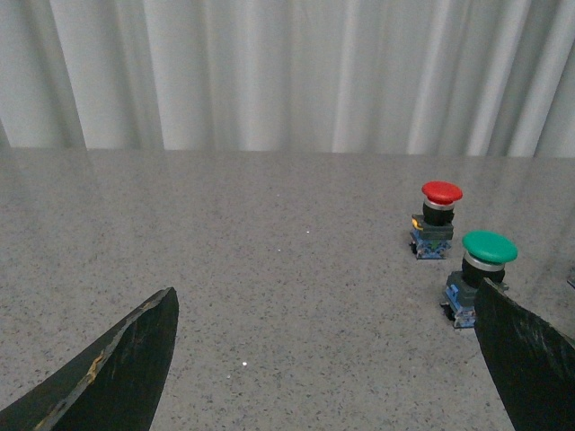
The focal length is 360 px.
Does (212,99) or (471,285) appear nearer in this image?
(471,285)

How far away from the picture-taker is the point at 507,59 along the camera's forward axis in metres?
0.592

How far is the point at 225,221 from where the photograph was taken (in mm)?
450

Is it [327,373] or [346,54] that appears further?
[346,54]

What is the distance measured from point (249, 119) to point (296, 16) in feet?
0.621

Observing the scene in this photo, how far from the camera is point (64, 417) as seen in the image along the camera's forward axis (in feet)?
0.190

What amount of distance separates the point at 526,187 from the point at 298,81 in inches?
16.31

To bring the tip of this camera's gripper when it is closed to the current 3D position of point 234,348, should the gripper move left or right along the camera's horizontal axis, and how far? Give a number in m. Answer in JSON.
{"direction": "left", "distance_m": 0.049}

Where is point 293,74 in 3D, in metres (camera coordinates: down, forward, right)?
(-0.263, 0.640, 0.011)

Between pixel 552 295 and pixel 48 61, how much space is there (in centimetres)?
84.0

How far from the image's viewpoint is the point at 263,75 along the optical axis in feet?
2.064

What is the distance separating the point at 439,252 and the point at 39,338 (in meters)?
0.376

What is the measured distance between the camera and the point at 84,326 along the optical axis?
0.966 feet

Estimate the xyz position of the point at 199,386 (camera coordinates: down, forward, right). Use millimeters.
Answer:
(115, 247, -61)

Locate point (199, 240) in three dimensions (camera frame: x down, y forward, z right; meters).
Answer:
(0.022, 0.412, -0.100)

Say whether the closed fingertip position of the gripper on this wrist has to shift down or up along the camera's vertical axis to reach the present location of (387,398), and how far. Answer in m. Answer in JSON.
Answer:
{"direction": "down", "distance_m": 0.098}

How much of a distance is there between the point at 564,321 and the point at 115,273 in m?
0.416

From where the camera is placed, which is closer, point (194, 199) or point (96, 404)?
point (96, 404)

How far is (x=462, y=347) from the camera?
279 millimetres

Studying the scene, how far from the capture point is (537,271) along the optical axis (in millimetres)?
367

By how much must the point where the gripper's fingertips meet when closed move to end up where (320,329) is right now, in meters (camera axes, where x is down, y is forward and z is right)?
(0.068, 0.192, 0.018)

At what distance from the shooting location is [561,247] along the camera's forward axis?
1.337 feet

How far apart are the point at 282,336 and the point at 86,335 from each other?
0.517ft

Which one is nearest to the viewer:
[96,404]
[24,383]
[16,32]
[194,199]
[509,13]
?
[96,404]

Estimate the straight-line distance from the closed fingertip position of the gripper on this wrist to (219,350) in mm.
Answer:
199

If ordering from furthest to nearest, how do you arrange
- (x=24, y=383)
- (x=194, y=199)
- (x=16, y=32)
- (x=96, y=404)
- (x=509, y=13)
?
(x=16, y=32)
(x=509, y=13)
(x=194, y=199)
(x=24, y=383)
(x=96, y=404)

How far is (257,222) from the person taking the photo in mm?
448
